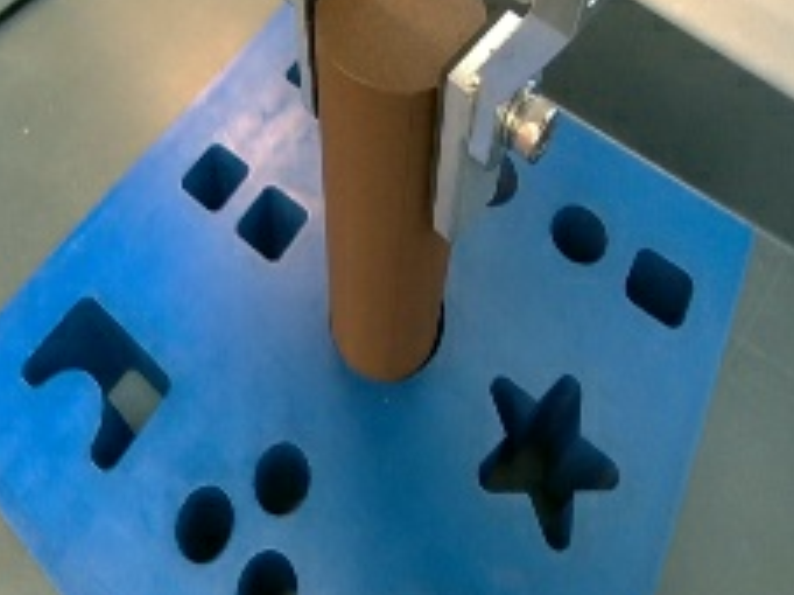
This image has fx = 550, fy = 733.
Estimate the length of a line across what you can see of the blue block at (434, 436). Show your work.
Real span: about 23.9 cm
Edge pixels: (30, 287), (673, 525)
Apparent span = sqrt((673 - 30)^2 + (525 - 287)^2) = 686 px
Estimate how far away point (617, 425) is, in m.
0.186
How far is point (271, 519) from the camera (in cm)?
17.4
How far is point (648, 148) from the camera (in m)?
0.298
